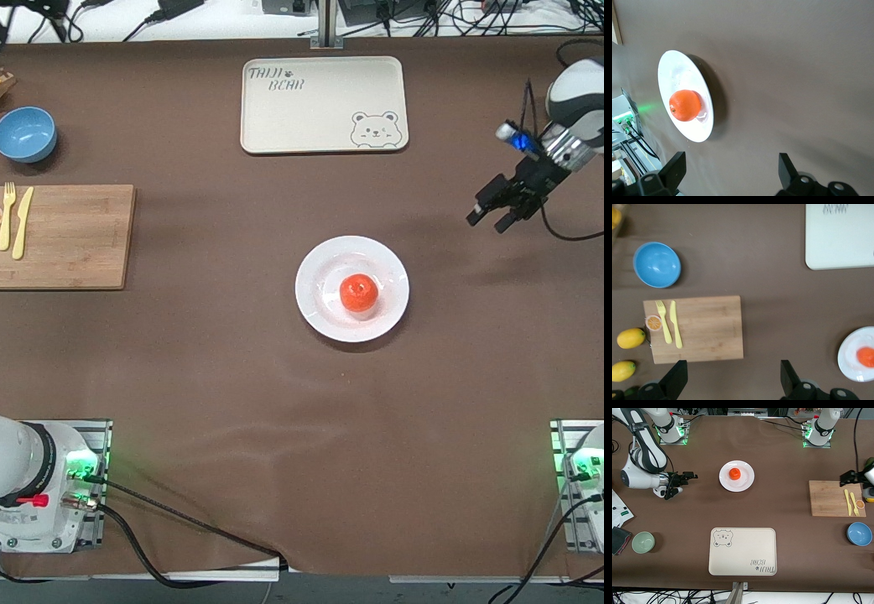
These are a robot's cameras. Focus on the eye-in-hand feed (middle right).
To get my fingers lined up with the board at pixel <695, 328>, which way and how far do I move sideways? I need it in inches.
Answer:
Left 6.4 in
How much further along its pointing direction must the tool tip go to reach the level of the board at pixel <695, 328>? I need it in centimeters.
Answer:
Around 39.2 cm
